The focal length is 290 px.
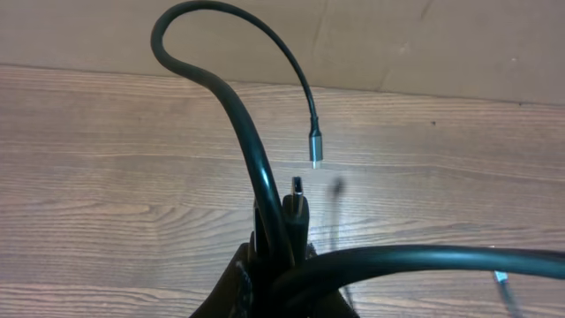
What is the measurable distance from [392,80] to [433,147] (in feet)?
0.483

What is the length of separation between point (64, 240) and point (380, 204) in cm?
51.0

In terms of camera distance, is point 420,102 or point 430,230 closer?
point 430,230

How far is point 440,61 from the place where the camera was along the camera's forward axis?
49.6 cm

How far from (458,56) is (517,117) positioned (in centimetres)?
21.8

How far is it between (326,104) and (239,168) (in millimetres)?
209

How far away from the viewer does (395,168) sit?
1.701 feet

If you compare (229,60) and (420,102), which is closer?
(229,60)

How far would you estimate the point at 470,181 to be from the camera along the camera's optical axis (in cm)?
51.8

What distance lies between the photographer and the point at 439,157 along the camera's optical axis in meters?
0.532

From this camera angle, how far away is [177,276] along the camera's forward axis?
0.429m

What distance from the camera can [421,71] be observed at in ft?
1.716

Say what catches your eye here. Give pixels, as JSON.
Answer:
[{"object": "cables", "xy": [254, 154]}, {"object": "silver-tipped plug", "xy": [315, 150]}]

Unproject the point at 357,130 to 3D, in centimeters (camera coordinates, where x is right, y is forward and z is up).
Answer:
(13.9, 54.3, 5.5)

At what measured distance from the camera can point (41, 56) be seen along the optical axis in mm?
529

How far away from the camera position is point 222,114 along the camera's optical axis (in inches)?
21.14

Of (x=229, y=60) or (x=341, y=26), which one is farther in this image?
(x=229, y=60)

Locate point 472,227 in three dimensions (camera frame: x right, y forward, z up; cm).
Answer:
(32.3, 48.6, -11.6)
